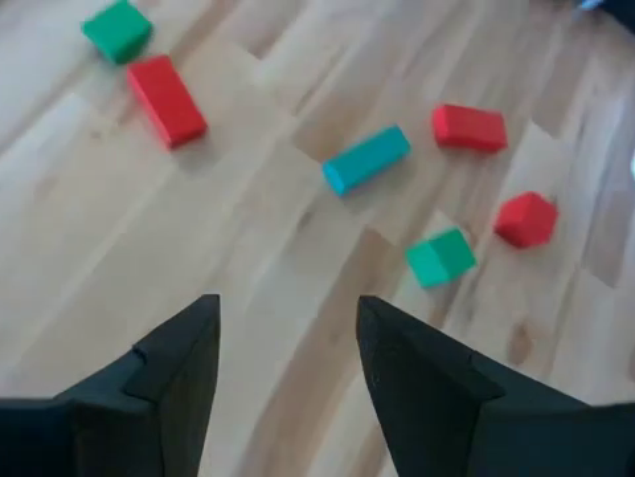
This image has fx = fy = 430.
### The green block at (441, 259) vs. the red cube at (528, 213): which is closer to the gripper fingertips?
green block

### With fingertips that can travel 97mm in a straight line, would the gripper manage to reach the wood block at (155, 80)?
No.

